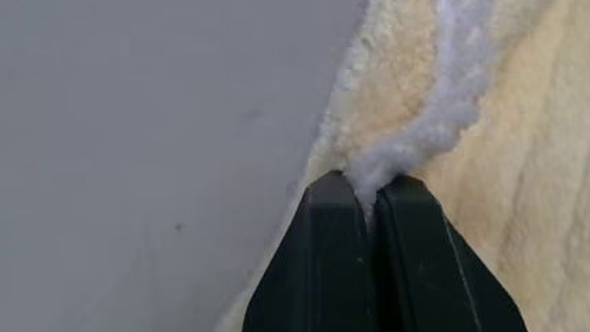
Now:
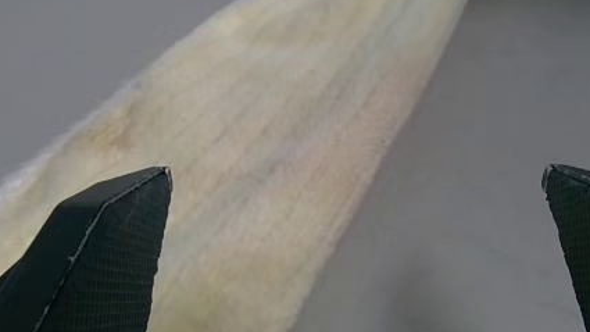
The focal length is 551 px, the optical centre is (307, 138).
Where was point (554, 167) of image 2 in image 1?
on the gripper
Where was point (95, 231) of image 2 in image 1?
on the gripper
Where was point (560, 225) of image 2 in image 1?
on the gripper
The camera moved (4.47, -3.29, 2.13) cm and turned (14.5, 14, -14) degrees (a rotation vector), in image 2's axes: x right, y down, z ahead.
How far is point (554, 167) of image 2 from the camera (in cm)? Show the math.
In image 1: it moves with the camera, so can't triangulate
Depth by eye: about 10.2 cm
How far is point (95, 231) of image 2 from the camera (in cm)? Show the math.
In image 1: it moves with the camera, so can't triangulate
Depth by eye: about 7.1 cm
